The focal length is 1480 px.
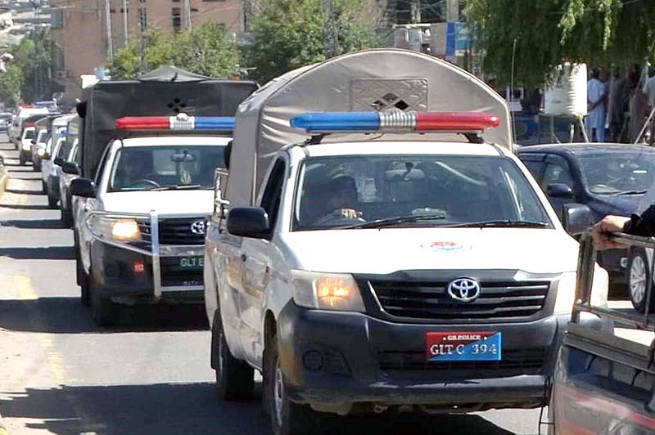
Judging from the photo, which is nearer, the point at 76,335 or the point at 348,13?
the point at 76,335

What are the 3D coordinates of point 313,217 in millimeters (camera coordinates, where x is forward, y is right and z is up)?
(9031, -82, -2)

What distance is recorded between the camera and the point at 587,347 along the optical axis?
569 centimetres

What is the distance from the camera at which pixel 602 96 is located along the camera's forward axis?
95.9 ft

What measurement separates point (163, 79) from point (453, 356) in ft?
38.2

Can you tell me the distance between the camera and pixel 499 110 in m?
11.3

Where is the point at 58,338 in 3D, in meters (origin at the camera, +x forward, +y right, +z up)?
(14.28, -2.59, -1.16)

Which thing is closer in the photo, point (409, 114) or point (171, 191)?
point (409, 114)

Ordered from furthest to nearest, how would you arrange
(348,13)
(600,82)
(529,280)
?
(348,13), (600,82), (529,280)

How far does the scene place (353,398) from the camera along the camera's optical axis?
795 centimetres

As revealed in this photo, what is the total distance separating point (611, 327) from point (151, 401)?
229 inches

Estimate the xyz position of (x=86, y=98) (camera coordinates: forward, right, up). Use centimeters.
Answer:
(1950, -317, 157)

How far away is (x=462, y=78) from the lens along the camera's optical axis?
11.3 metres

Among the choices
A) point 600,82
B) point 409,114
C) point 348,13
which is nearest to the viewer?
point 409,114

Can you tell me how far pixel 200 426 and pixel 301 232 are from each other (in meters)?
1.72

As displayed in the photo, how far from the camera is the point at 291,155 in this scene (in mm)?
9516

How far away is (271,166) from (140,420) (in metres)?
1.93

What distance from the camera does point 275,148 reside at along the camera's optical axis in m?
10.8

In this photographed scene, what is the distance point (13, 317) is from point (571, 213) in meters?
8.42

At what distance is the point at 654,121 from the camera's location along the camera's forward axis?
18.1 metres

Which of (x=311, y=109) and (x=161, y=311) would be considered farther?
(x=161, y=311)

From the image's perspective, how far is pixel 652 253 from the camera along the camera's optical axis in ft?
16.8

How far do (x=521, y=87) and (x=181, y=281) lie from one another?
13311mm
